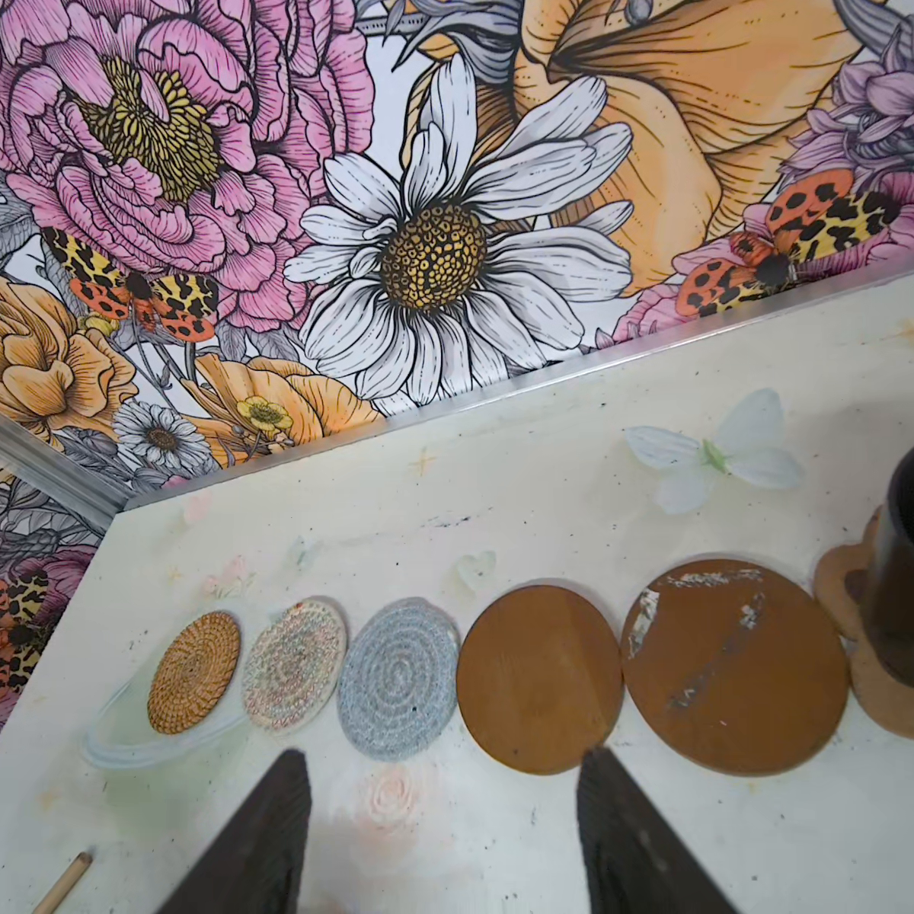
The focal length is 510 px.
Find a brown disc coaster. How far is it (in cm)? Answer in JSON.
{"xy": [541, 687], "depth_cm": 31.9}
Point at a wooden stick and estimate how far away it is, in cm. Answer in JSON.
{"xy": [63, 883], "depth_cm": 41.2}
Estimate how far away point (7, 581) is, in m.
0.67
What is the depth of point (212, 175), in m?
0.41
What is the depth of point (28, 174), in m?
0.42
